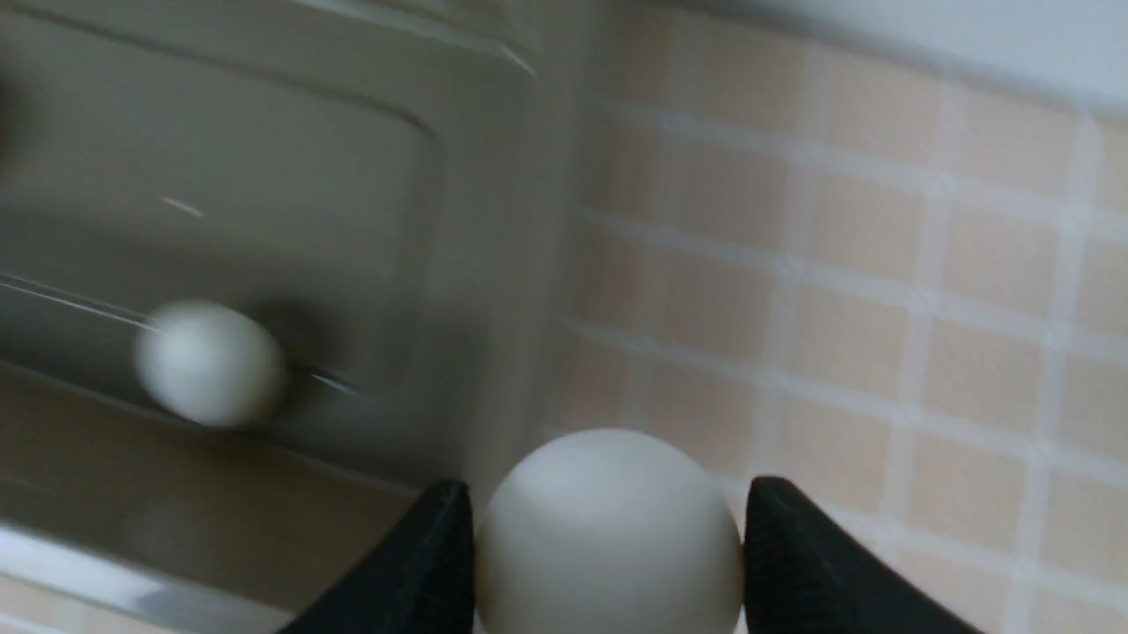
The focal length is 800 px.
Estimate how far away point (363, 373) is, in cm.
30.0
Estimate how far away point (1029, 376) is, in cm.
29.2
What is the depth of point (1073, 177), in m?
0.294
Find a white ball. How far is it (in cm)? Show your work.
Position in the image: (609, 538)
Endpoints: (478, 531), (738, 531)
Size in pixels = 738 - 478 = 260 px
Real size ≈ 3.6 cm
Depth = focal length · real size / size in pixels = 800 · 3.6 / 260 = 11.1 cm
